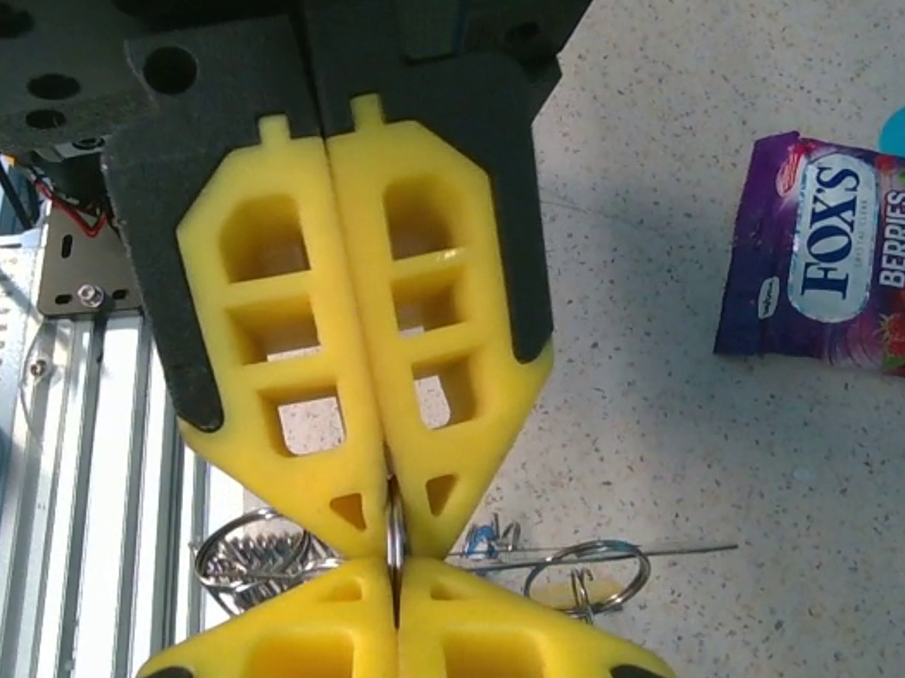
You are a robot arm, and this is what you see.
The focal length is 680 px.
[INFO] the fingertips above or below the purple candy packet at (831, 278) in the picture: Below.
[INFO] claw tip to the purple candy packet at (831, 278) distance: 33.2 centimeters.
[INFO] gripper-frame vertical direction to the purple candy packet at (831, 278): Down.
